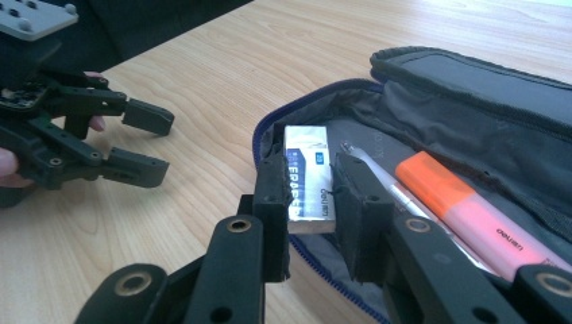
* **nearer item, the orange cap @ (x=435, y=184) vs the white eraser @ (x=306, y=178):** the white eraser
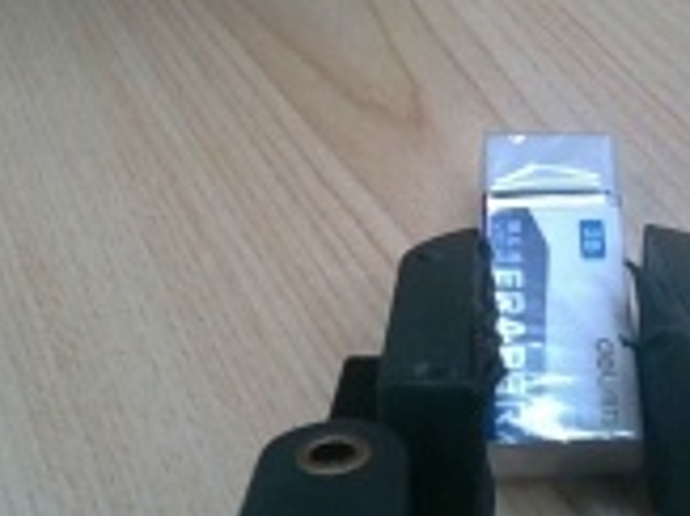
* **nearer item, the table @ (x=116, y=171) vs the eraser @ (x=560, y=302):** the eraser
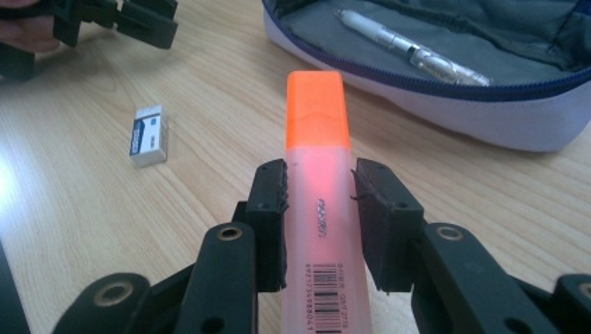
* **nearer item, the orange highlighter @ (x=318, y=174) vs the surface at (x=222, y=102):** the orange highlighter @ (x=318, y=174)
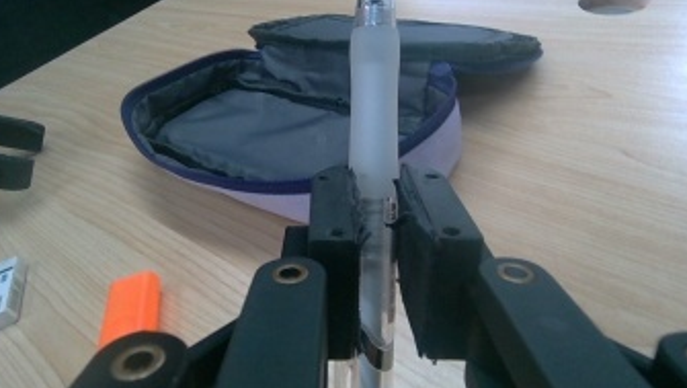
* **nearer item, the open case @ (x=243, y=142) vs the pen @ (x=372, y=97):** the pen
